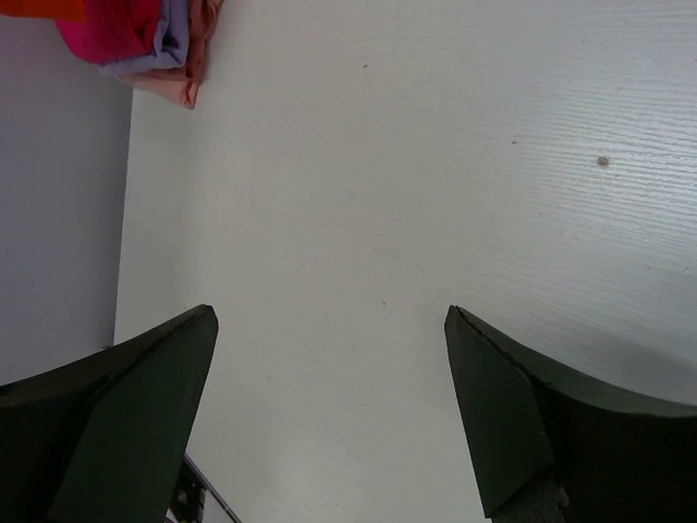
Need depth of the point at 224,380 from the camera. 0.534 metres
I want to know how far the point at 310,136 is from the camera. 0.411 metres
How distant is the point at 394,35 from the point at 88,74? 0.582 metres
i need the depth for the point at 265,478 0.484 metres
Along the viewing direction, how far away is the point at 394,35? 0.340 metres
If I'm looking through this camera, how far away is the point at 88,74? 0.679 metres
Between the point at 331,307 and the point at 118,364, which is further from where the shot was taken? the point at 331,307
